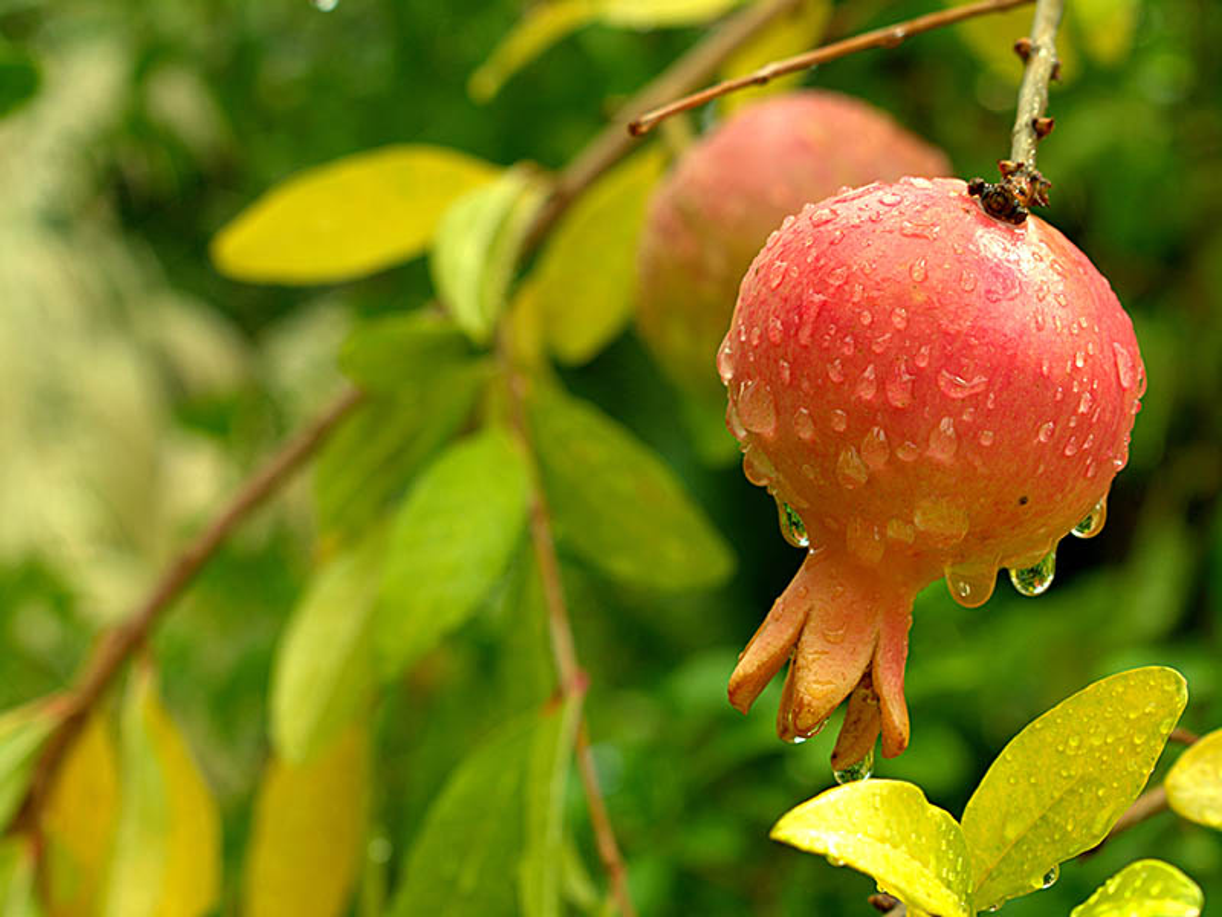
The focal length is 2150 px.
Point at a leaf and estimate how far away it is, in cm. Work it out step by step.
Pixel: (347, 217)
Endpoints: (216, 263), (491, 165)
Size in the image = sqrt((491 - 216)^2 + (263 - 165)^2) = 292 px
Actual size: about 6.1 cm
Distance = focal length * actual size / size in the image = 2150 * 6.1 / 292 = 44.9 cm
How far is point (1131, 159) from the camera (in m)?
0.560
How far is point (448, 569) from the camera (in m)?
0.375
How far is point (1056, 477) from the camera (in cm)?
27.9
